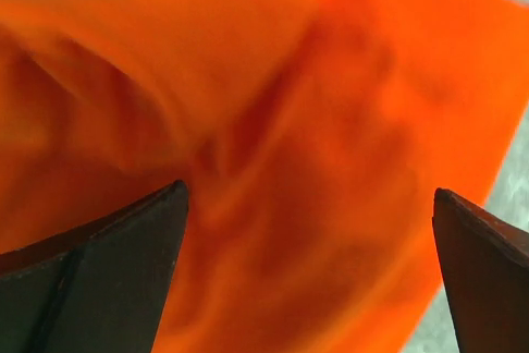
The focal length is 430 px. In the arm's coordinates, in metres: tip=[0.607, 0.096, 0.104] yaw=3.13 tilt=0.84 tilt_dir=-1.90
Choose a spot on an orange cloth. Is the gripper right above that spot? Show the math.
Orange cloth: pixel (311, 71)
Spot straight below the gripper: (292, 183)
Error right in the picture ≈ 0.008 m
Error up in the picture ≈ 0.045 m
Picture right, in the arm's axes = (cos(yaw), sin(yaw)) = (cos(3.13), sin(3.13)) = (-1.000, 0.012)
Picture up, in the arm's axes = (-sin(yaw), cos(yaw)) = (-0.012, -1.000)
Move = error right × picture right + error up × picture up = 0.008 × (-1.000, 0.012) + 0.045 × (-0.012, -1.000) = (-0.009, -0.045) m
New position = tip + move = (0.607, 0.096) + (-0.009, -0.045) = (0.598, 0.051) m
Distance to move = √((-0.009)² + (-0.045)²) = 0.046 m
Lined up (within 0.02 m)? 0.046 ≥ 0.02, so no
